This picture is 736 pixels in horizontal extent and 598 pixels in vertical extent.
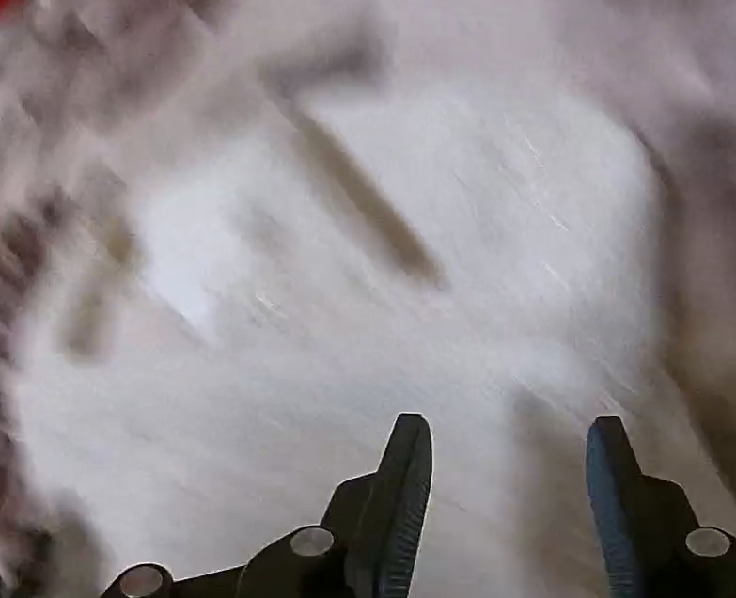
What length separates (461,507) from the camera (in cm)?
26.7

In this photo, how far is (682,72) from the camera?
0.241m

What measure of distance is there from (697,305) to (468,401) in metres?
0.117

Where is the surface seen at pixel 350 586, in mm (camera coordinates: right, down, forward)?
(-5, 42, 79)

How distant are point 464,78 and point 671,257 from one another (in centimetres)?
15.3

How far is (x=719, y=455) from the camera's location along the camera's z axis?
0.689ft

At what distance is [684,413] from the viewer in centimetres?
22.0

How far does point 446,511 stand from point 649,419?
109mm

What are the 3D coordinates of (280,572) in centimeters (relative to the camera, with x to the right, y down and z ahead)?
(-1.5, 4.0, 7.9)

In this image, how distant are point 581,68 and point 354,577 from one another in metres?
0.275

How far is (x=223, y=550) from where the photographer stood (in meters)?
0.354

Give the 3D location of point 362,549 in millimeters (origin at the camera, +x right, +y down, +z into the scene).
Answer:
(-2, 39, 84)

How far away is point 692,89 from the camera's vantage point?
237 mm

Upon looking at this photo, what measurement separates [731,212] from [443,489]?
192 millimetres

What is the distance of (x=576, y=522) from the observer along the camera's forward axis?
0.237 metres

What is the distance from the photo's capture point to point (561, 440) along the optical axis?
246mm

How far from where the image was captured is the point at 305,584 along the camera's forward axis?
77 mm

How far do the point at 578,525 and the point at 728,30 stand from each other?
260mm
